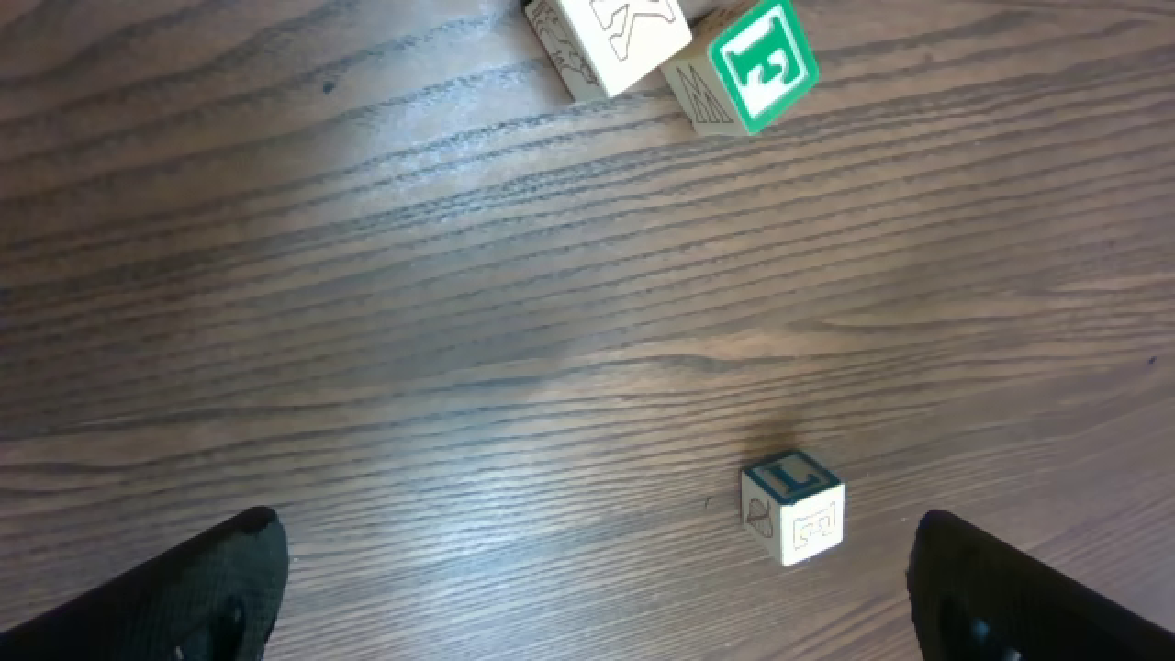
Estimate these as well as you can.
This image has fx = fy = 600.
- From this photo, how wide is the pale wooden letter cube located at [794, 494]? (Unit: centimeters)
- Around 5 cm, I'd say.
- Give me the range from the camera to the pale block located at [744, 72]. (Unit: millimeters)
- Around 168 mm.
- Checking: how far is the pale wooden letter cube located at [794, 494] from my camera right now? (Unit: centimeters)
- The depth is 23 cm.
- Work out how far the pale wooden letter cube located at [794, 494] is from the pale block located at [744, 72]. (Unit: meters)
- Approximately 0.16 m.
